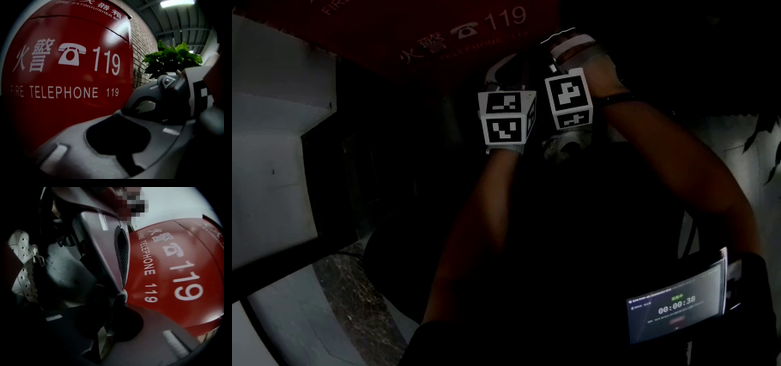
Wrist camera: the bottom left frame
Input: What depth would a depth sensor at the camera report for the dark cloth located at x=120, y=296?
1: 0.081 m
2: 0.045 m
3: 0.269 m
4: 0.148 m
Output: 1
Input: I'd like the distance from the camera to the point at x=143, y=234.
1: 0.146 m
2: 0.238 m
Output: 1
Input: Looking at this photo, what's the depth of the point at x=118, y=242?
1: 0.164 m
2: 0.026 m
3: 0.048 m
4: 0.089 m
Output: 4
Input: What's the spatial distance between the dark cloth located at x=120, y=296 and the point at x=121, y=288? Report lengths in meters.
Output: 0.016 m
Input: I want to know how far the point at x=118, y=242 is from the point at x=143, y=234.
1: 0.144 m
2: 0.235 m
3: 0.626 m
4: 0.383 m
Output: 1
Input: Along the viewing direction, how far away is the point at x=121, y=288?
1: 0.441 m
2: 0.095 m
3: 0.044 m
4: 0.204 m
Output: 2
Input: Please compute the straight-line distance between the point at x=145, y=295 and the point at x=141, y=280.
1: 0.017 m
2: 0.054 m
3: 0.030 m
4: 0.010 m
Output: 3
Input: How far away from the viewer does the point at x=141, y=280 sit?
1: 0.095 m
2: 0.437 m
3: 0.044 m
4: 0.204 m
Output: 1
